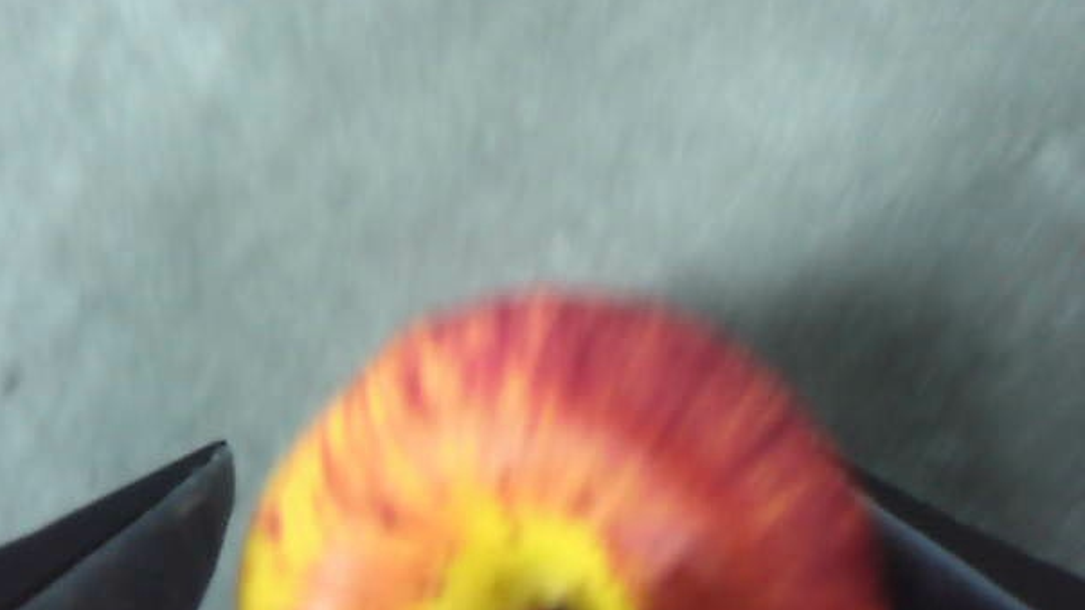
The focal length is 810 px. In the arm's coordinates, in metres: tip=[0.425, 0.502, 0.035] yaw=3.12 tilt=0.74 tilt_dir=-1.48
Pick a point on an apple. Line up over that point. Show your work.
Apple: at (564, 492)
Spot straight below the gripper: (522, 463)
Gap right in the image ~ 0.009 m
Gap up in the image ~ -0.013 m
Image right, in the arm's axes = (cos(yaw), sin(yaw)) = (cos(3.12), sin(3.12)) = (-1.000, 0.022)
Image up, in the arm's axes = (-sin(yaw), cos(yaw)) = (-0.022, -1.000)
Move = gap right * image right + gap up * image up = 0.009 * (-1.000, 0.022) + (-0.013) * (-0.022, -1.000) = (-0.009, 0.013) m
Goal = tip + move = (0.425, 0.502) + (-0.009, 0.013) = (0.416, 0.515) m
Length of the move = sqrt((-0.009)**2 + 0.013**2) = 0.016 m
Lined up already (within 0.02 m)? 0.016 < 0.02, so yes
